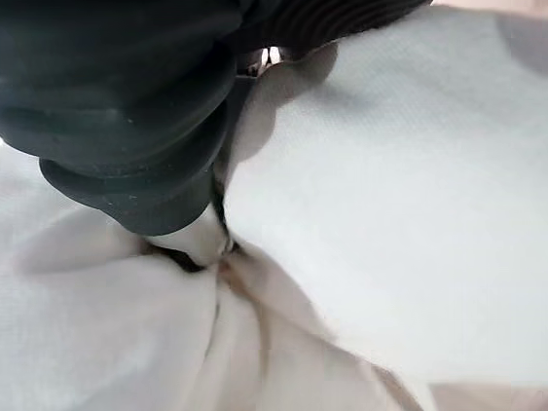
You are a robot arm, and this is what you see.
range to the point at (26,193)	70 millimetres
range to the point at (522,21)	69 millimetres
range to the point at (461,255)	85 millimetres
